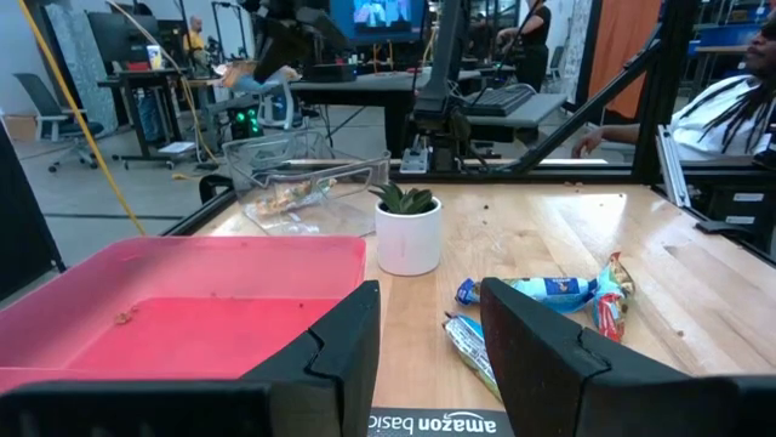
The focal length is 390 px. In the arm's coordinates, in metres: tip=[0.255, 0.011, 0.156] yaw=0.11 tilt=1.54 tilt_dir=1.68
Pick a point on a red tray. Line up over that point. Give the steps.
Red tray: pixel (183, 305)
Spot straight below the gripper: below the picture
Offset right in the picture ≈ -0.230 m
Offset up in the picture ≈ 0.248 m
Picture right, in the arm's axes = (cos(yaw), sin(yaw)) = (cos(0.11), sin(0.11)) = (0.994, 0.110)
Picture up, in the arm's axes = (-sin(yaw), cos(yaw)) = (-0.110, 0.994)
Move = offset right · picture right + offset up · picture up = -0.230 · (0.994, 0.110) + 0.248 · (-0.110, 0.994) = (-0.256, 0.221) m
Goal = tip + move = (0.255, 0.011) + (-0.256, 0.221) = (-0.001, 0.232) m
Length of the move = √((-0.256)² + 0.221²) = 0.338 m
Lined up before the move (within 0.02 m)? 0.338 ≥ 0.02, so no
